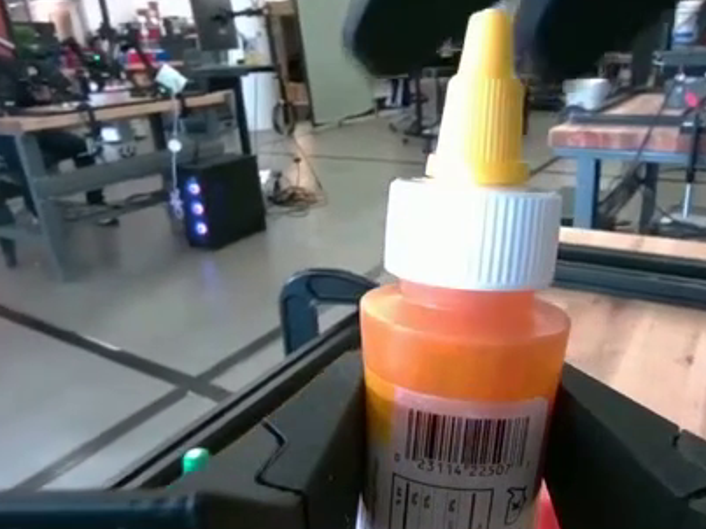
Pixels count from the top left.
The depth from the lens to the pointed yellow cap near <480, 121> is 8 cm.
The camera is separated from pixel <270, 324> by 255 cm.
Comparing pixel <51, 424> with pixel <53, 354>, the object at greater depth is pixel <53, 354>.
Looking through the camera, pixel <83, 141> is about 333 cm away.
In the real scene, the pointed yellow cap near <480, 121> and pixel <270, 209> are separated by 431 cm, point to point.
